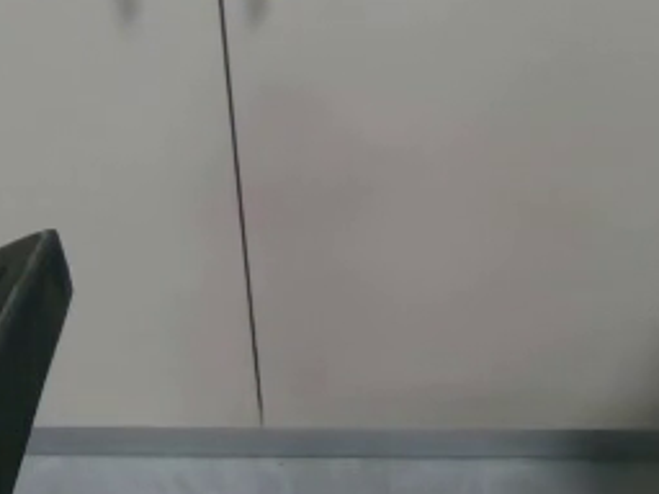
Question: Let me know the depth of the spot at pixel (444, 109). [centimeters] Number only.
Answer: 55.8

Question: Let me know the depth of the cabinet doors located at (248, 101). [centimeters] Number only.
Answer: 55.6

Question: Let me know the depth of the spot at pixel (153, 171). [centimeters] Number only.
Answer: 58.9

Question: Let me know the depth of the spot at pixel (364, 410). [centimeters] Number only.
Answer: 74.5

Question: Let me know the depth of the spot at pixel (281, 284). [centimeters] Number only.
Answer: 65.4

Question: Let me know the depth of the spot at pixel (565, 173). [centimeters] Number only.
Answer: 58.9

